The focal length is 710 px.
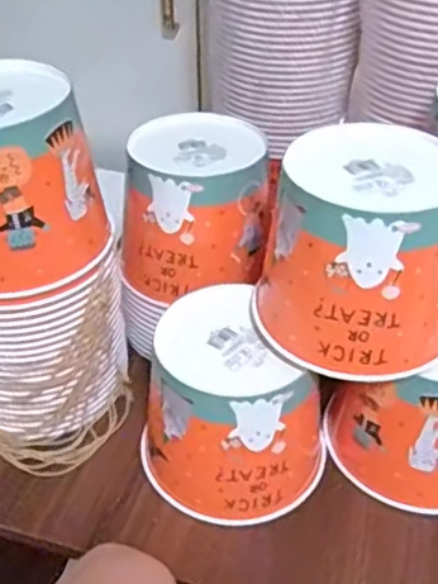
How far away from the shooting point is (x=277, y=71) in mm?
755

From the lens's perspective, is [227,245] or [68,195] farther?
[227,245]

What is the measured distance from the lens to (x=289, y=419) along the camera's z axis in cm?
55.2

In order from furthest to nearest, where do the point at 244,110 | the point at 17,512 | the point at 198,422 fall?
the point at 244,110 > the point at 17,512 > the point at 198,422

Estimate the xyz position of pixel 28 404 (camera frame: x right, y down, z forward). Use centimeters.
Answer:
(-16.9, 10.0, 62.4)

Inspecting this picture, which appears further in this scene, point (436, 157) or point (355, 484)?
point (355, 484)

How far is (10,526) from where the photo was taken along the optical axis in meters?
0.589

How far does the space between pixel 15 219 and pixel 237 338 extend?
0.198 metres

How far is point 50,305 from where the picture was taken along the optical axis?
1.881 feet

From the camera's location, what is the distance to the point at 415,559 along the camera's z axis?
0.565 meters

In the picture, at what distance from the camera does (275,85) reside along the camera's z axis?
76.2 cm

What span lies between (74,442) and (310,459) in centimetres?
21.5

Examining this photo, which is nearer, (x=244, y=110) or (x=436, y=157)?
(x=436, y=157)

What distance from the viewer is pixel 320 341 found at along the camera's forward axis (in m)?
0.519

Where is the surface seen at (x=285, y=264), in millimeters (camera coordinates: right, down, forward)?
(49, -21, 519)

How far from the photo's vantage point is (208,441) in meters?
0.545

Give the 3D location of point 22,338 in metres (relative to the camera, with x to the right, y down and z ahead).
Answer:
(-0.165, 0.039, 0.588)

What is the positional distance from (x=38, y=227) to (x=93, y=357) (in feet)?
0.479

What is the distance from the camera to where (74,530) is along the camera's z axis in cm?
58.4

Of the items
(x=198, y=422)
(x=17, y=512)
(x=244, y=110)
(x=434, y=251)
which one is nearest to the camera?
(x=434, y=251)

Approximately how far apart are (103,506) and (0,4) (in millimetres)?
970

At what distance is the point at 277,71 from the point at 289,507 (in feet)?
1.462

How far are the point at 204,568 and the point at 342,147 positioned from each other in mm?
342
